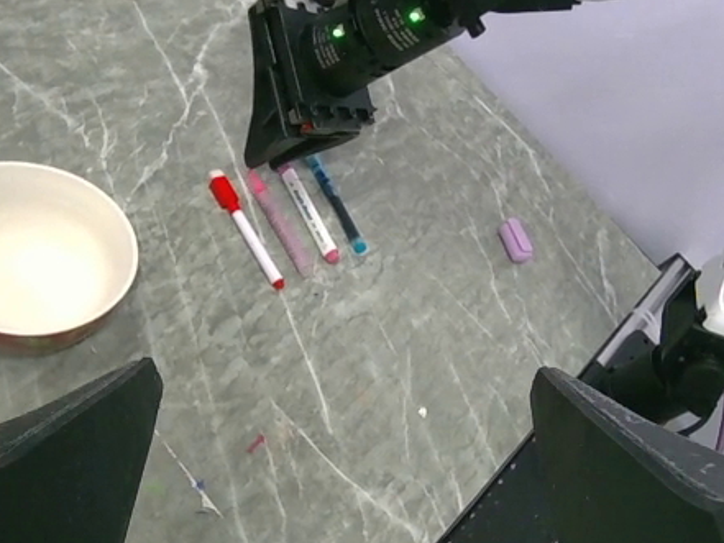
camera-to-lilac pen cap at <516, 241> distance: 64.2 centimeters.
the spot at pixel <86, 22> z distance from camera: 56.1 centimeters.
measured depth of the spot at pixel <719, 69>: 69.6 centimeters.
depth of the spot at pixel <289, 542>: 38.8 centimeters.
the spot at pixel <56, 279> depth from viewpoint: 40.3 centimeters.
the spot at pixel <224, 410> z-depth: 41.8 centimeters.
